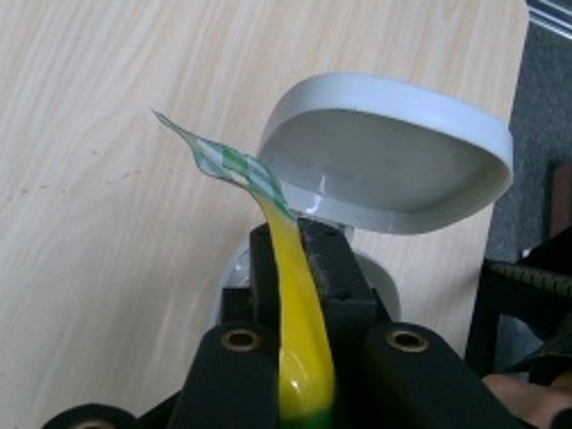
1. Which is at a greater distance from the camera, the spot at pixel x=545, y=3 or the spot at pixel x=125, y=5?
the spot at pixel x=545, y=3
2. For this image, determine the depth of the spot at pixel x=155, y=325. Round it. Say it as you would aloud.
twenty-seven centimetres
3. How much distance separates the camera from the spot at pixel x=534, y=305? Round it. Say it as you would aloud.
thirty-five centimetres
4. The spot at pixel x=550, y=69 and the spot at pixel x=257, y=57: which one is nearer to the camera?
the spot at pixel x=257, y=57
5. Checking: how far is the spot at pixel x=536, y=101 from my camera right now? Round it. Say it as you would aloud.
one hundred twenty-two centimetres
